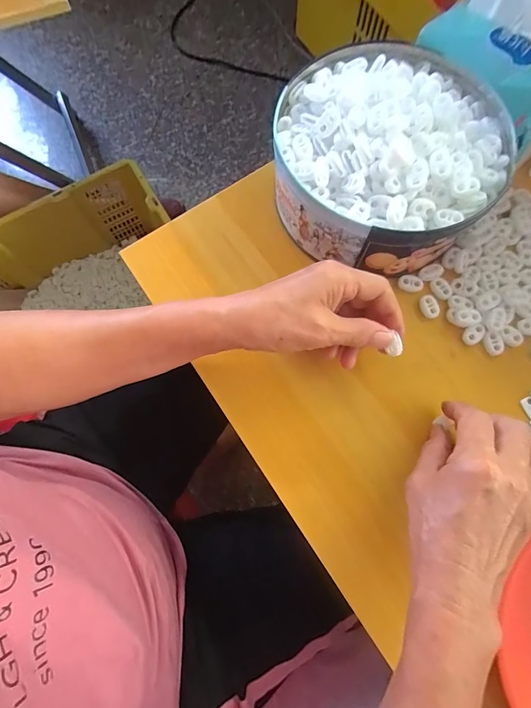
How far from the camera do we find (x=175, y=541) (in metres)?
0.42

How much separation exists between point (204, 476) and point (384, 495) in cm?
56.2

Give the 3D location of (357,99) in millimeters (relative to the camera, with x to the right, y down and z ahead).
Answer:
(74, -204, 305)

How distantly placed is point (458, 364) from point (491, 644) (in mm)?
205

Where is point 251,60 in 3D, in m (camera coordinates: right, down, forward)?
(-0.042, -0.853, 1.107)

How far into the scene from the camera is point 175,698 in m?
0.33

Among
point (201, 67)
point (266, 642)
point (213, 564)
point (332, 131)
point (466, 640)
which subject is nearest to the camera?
point (466, 640)

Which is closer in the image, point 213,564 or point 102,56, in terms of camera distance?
point 213,564

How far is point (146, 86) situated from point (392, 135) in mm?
1037

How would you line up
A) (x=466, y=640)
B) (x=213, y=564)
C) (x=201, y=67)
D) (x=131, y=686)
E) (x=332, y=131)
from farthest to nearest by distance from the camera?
(x=201, y=67)
(x=213, y=564)
(x=332, y=131)
(x=131, y=686)
(x=466, y=640)

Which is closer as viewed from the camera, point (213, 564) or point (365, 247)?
point (365, 247)

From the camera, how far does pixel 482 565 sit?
0.751 feet

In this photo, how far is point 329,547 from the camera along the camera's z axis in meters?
0.30

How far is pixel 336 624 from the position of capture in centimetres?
40.2

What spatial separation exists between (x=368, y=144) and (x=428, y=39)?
13.2cm

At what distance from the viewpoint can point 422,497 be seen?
256 millimetres

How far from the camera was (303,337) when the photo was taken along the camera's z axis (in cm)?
26.9

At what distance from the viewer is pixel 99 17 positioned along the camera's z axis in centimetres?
108.8

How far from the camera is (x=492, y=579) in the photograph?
22.9cm

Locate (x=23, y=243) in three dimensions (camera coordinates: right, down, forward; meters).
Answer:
(-0.482, -0.220, 0.753)

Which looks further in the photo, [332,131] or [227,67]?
[227,67]

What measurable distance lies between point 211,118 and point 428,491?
1.10 m

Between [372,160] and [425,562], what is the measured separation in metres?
0.29
